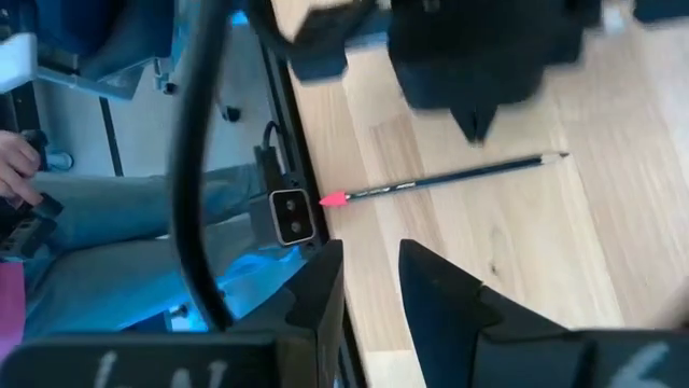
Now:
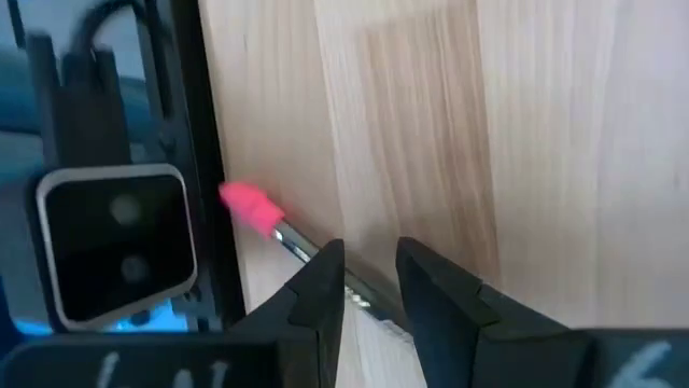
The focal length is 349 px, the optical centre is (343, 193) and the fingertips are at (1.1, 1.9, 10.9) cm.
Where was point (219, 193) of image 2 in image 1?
[318, 200]
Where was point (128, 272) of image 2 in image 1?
[293, 228]
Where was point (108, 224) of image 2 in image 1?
[287, 210]
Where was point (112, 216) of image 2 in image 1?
[287, 207]
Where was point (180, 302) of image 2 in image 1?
[304, 249]
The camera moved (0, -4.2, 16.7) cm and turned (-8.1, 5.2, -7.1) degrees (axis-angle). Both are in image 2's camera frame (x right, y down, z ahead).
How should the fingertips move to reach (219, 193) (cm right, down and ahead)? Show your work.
In image 1: (318, 200)
Lens distortion: small
Without the rotation = (318, 200) rotated by (8.1, -5.2, 7.1) degrees = (288, 145)
Disparity in x = 288 - 219 = 69 px
Pixels from centre = 288 - 343 = -55 px
Depth = (focal length × move right - pixels from centre × move ahead) / disparity = (349 × 0 - (-55) × 16.7) / 69 = (0 - (-918.5)) / 69 = 918.5 / 69 = 13.3 cm
Right of the camera = (x - centre x) × depth / focal length = (219 - 343) × 13.3 / 349 = -4.7 cm
Down from the camera = (y - centre y) × depth / focal length = (193 - 193) × 13.3 / 349 = 0.0 cm
From the fingertips = (right, down, depth) - fingertips = (-4.7, 0.0, 13.3) - (1.1, 1.9, 10.9) = (-5.8, -1.9, 2.4) cm
If I closed now, would that point be between the fingertips? no
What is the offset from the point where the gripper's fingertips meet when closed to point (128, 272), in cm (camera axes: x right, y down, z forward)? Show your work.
In image 1: (293, 228)
Lens distortion: small
Without the rotation = (293, 228) rotated by (8.1, -5.2, 7.1) degrees = (259, 170)
Disparity in x = 259 - 128 = 131 px
Pixels from centre = 259 - 343 = -84 px
Depth = (focal length × move right - pixels from centre × move ahead) / disparity = (349 × 0 - (-84) × 16.7) / 131 = (0 - (-1402.8)) / 131 = 1402.8 / 131 = 10.7 cm
Right of the camera = (x - centre x) × depth / focal length = (128 - 343) × 10.7 / 349 = -6.6 cm
Down from the camera = (y - centre y) × depth / focal length = (272 - 193) × 10.7 / 349 = 2.4 cm
From the fingertips = (right, down, depth) - fingertips = (-6.6, 2.4, 10.7) - (1.1, 1.9, 10.9) = (-7.7, 0.5, -0.2) cm
If I closed now, would that point be between the fingertips? no
